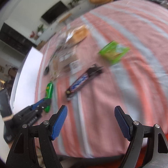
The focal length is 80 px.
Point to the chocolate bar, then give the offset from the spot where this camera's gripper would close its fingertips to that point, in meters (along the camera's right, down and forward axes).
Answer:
[83,81], offset (-0.013, -0.045, 0.044)

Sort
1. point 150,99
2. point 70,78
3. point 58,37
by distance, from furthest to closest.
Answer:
point 58,37 > point 70,78 > point 150,99

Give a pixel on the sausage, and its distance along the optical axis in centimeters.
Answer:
(48, 94), 23.2 centimeters

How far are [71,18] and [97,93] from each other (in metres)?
2.959

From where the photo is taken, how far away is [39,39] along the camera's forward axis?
7.946 ft

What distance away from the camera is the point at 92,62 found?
0.192 meters

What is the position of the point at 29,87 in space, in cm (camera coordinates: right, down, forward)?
(-28.6, 1.9, 34.6)

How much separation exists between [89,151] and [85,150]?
0.010 metres

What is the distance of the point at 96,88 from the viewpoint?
0.524 feet

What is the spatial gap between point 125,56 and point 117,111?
11.7 cm

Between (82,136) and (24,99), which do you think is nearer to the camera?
(82,136)

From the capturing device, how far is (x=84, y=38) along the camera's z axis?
0.254 m

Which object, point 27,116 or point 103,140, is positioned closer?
point 103,140

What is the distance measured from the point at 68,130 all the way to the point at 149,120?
0.166 m

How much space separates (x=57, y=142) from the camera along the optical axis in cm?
16.4

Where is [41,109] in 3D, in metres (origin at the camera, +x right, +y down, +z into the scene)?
(-0.109, 0.063, 0.173)

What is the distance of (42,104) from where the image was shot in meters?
0.195

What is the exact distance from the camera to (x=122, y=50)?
0.491 ft

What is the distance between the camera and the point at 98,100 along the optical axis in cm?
14.8
